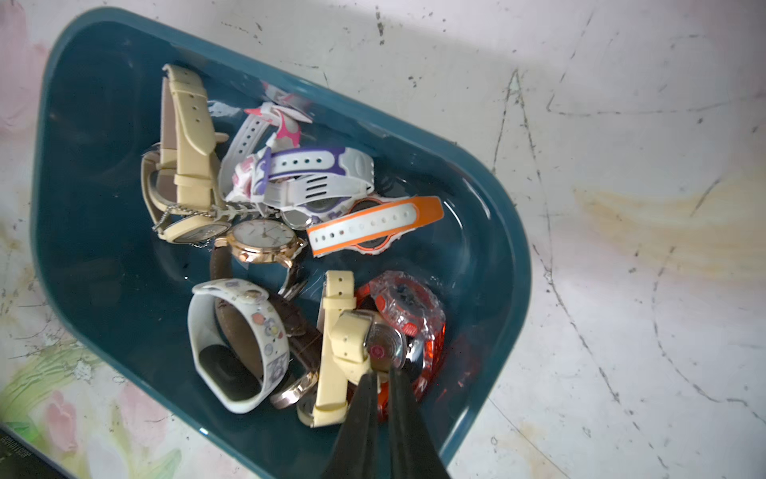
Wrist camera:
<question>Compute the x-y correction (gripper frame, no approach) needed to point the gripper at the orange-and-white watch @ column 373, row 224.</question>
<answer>0.4 cm left; 3.5 cm up.</answer>
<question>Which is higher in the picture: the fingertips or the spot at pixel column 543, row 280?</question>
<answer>The spot at pixel column 543, row 280.</answer>
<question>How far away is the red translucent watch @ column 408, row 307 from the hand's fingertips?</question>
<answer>About 4.2 cm.</answer>
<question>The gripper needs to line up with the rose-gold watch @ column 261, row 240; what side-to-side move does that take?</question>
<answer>6.7 cm left.</answer>
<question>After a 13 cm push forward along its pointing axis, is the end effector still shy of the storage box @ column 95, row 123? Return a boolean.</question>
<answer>False</answer>
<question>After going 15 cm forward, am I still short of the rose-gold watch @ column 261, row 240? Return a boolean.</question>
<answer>False</answer>
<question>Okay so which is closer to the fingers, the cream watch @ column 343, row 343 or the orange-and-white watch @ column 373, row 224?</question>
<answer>The cream watch.</answer>
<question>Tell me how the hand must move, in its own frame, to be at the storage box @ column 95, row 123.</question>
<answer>16.6 cm left; 7.2 cm up; 10.2 cm forward.</answer>
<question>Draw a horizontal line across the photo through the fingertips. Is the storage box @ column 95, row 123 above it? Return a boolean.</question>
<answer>True.</answer>
